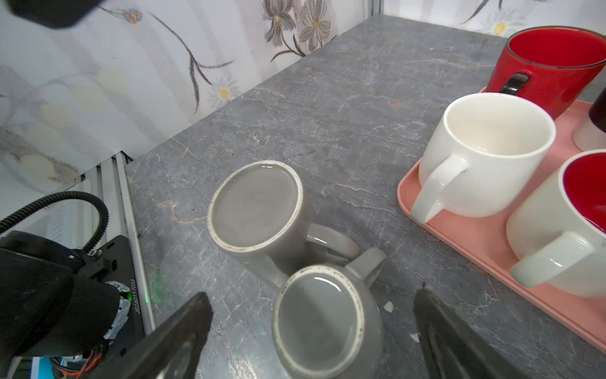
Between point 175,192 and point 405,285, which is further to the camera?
point 175,192

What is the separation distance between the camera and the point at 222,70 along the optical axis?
474 mm

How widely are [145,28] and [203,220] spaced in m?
0.333

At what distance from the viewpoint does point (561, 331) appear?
17.1 centimetres

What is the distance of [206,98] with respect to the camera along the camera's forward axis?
485 millimetres

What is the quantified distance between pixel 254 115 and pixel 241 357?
0.363 metres

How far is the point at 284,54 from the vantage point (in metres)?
0.539

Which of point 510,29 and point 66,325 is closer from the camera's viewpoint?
point 66,325

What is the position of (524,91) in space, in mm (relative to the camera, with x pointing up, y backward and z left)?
(94, -237, -237)

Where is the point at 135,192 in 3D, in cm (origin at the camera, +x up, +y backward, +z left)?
(-1.7, -36.5, 30.1)

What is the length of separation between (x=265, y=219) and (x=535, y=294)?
0.777 ft

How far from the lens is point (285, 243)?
14.6 cm

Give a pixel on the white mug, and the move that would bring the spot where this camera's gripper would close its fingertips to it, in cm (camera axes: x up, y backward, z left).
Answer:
(485,157), offset (6.9, -7.7, -14.0)

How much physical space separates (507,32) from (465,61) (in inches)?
5.96

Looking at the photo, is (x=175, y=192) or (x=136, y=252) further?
(x=175, y=192)

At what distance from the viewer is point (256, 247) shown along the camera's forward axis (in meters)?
0.139

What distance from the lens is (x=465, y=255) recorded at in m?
0.207

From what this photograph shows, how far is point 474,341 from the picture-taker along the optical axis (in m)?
0.066
